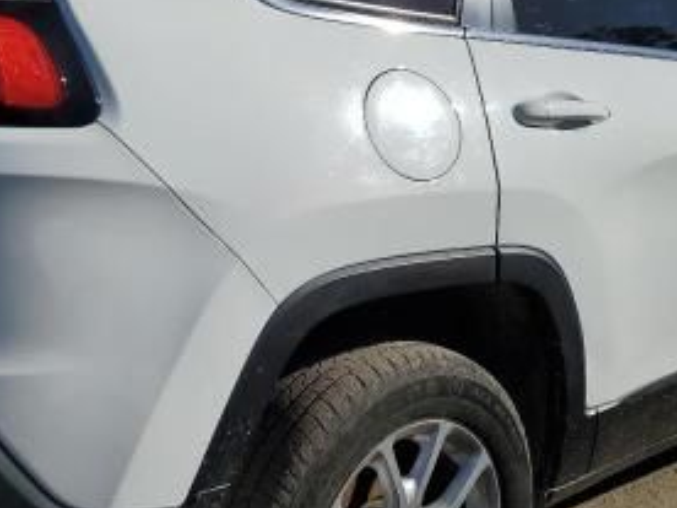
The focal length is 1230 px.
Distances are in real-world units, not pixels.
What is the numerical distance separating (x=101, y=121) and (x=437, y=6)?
813mm

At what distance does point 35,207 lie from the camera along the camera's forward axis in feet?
5.58

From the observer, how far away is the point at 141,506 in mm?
1847

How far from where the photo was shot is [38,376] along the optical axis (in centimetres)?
173

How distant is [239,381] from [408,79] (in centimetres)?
63

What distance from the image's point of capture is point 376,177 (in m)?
2.07

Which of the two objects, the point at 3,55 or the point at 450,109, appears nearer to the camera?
the point at 3,55

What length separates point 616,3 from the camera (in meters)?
2.75

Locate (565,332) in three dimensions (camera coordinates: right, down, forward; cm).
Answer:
(46, 16, 250)

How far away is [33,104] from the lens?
172 cm

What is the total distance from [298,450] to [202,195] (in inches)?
18.5

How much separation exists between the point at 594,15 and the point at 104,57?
4.22ft

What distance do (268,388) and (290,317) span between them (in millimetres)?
122

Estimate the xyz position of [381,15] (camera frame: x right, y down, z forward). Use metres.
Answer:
(0.08, -0.42, 2.20)

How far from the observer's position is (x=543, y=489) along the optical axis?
2.67 metres

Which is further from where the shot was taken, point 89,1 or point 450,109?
point 450,109

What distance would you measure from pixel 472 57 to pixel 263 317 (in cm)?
70

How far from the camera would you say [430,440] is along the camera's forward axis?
2.29 meters

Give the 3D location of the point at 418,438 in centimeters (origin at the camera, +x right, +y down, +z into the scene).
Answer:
(15, 34, 229)

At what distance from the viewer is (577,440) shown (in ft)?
8.64
